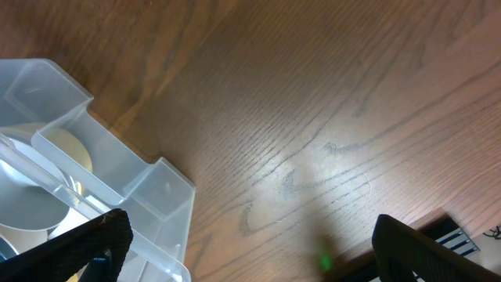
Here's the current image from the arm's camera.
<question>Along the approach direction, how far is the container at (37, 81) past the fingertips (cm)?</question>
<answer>20.9 cm</answer>
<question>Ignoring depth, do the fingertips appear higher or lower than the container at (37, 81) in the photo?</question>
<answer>lower</answer>
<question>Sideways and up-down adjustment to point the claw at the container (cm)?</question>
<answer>left 23.7 cm, then up 1.5 cm</answer>
